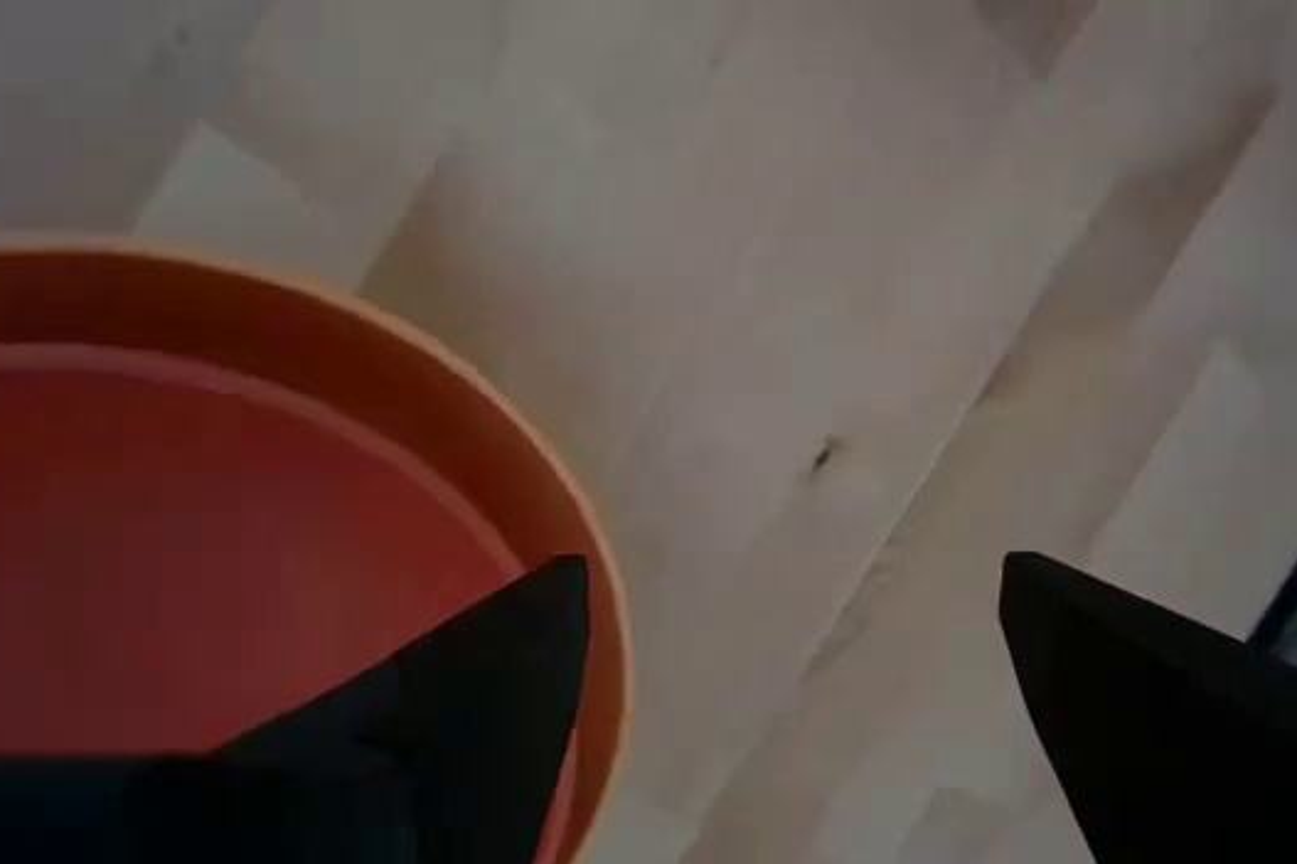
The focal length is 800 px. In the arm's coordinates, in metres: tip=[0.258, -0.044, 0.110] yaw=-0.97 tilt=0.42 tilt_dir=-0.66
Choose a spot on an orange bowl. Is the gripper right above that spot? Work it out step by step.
Orange bowl: at (239, 483)
Where the gripper would land: (596, 441)
Offset right in the picture ~ -0.079 m
Offset up in the picture ~ 0.002 m
Picture right, in the arm's axes = (cos(yaw), sin(yaw)) = (cos(-0.97), sin(-0.97)) = (0.565, -0.825)
Picture up, in the arm's axes = (-sin(yaw), cos(yaw)) = (0.825, 0.565)
Move = offset right * picture right + offset up * picture up = -0.079 * (0.565, -0.825) + 0.002 * (0.825, 0.565) = (-0.043, 0.066) m
New position = tip + move = (0.258, -0.044) + (-0.043, 0.066) = (0.215, 0.022) m
Length of the move = sqrt((-0.043)**2 + 0.066**2) = 0.079 m
Lined up (within 0.02 m)? 0.079 >= 0.02, so no
